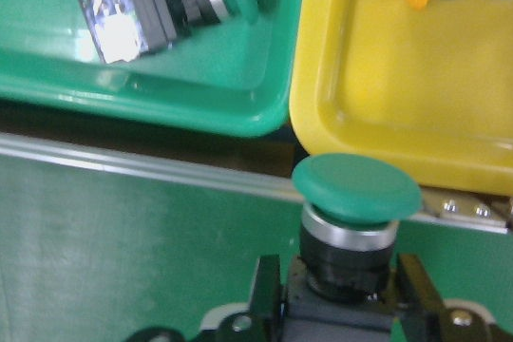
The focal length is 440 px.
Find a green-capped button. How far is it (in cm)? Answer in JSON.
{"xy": [358, 190], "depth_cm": 13.1}
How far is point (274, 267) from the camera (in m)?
0.146
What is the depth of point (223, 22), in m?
0.238
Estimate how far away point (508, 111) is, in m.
0.248
